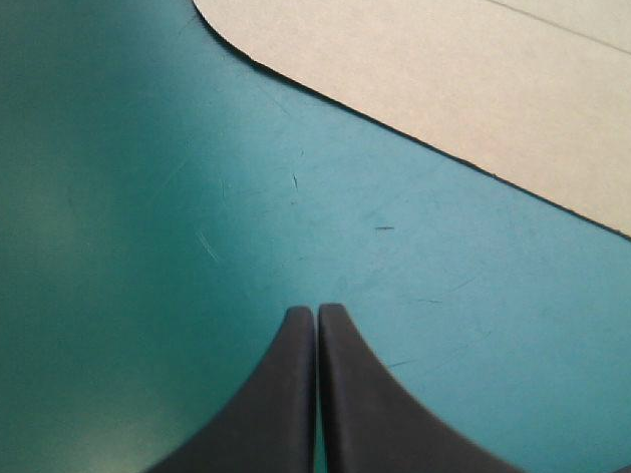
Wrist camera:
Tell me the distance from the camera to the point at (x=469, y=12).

Its depth is about 24.1 cm.

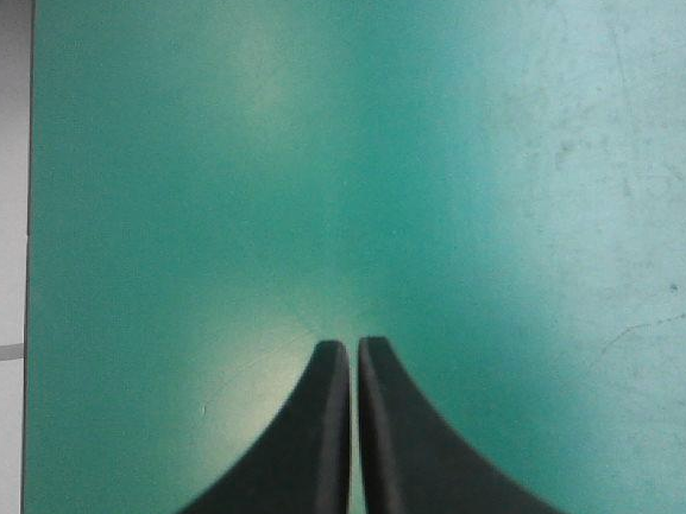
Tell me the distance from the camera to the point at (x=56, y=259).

Its depth is about 33.2 cm.

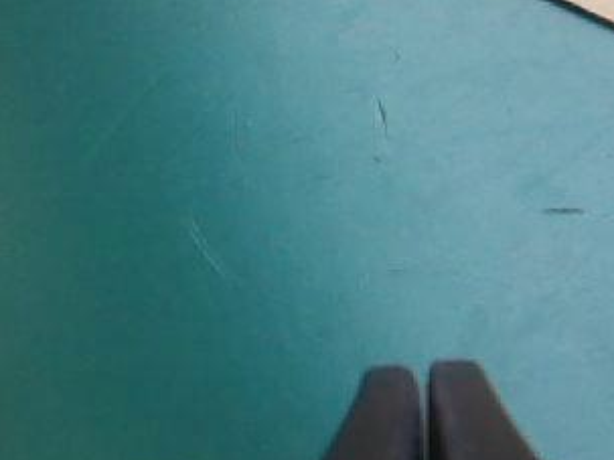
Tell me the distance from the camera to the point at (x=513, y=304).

Its depth is about 21.2 cm.

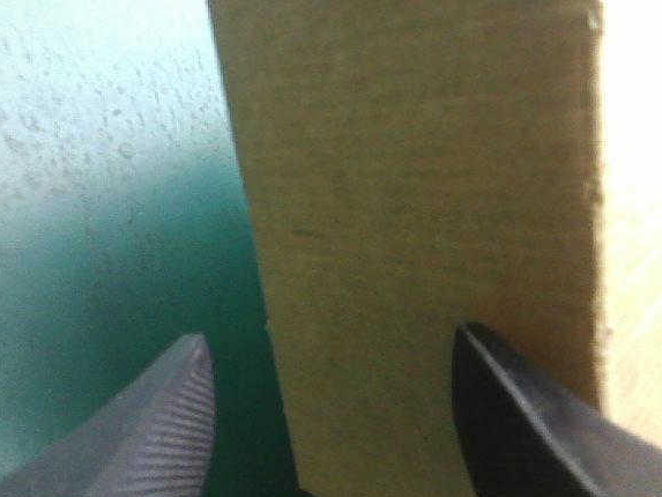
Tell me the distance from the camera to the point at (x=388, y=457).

Its depth is about 15.5 cm.

